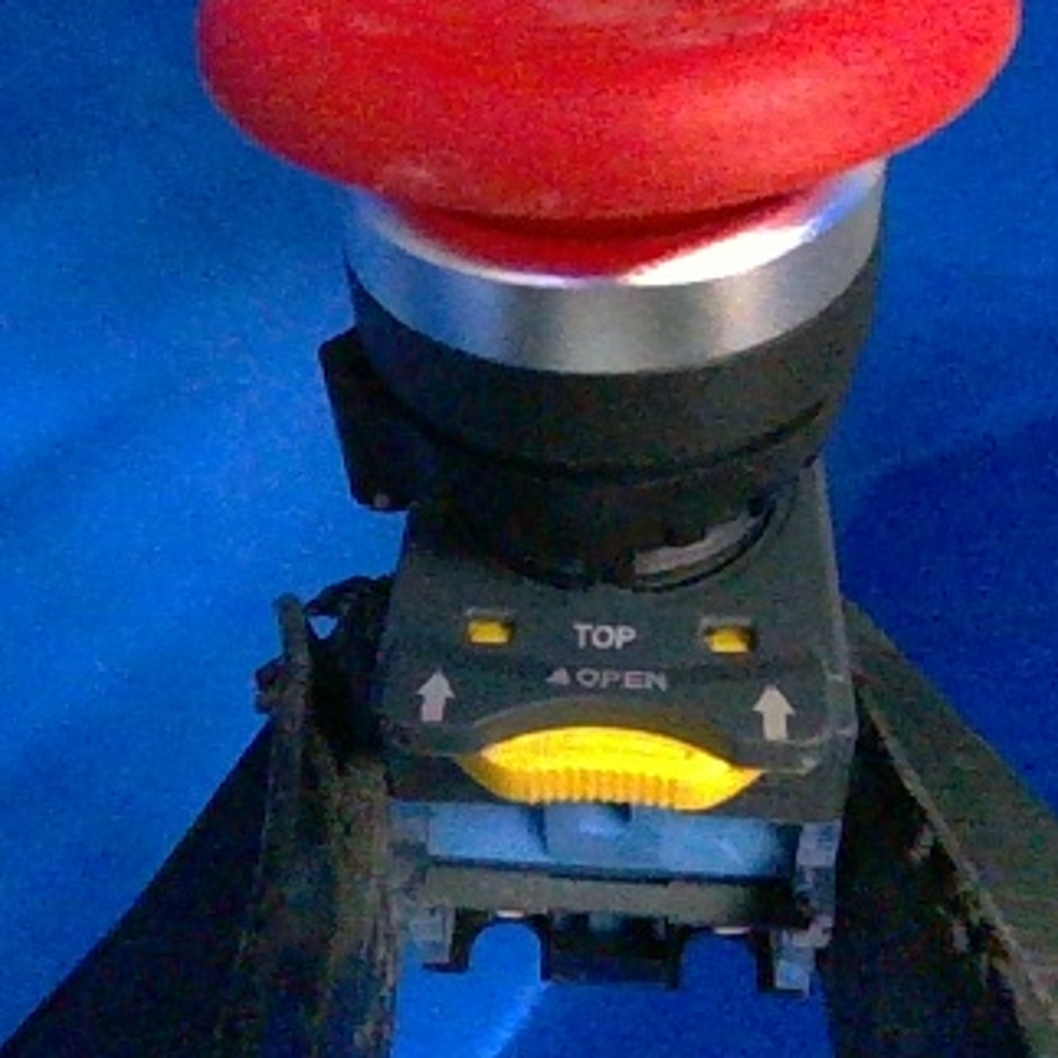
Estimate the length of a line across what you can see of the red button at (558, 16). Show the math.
True span ≈ 4.2 cm
Edges: (201, 16), (1017, 16)
Span in pixels = 1017 − 201 = 816 px
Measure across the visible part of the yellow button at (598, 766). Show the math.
True span ≈ 1.7 cm
Edges: (463, 761), (758, 774)
Span in pixels = √((758 − 463)² + (774 − 761)²) = 295 px
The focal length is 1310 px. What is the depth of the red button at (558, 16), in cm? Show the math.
Distance from the camera = focal length × true span / span in pixels = 1310 × 4.2 / 816 = 6.7 cm
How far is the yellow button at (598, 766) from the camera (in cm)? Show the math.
Distance from the camera = focal length × true span / span in pixels = 1310 × 1.7 / 295 = 7.5 cm
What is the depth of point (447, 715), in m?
0.075
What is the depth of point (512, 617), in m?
0.079
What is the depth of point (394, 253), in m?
0.067
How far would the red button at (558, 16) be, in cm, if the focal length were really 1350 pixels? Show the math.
Distance from the camera = focal length × true span / span in pixels = 1350 × 4.2 / 816 = 6.9 cm
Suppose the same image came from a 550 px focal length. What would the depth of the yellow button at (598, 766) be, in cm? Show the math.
Distance from the camera = focal length × true span / span in pixels = 550 × 1.7 / 295 = 3.2 cm
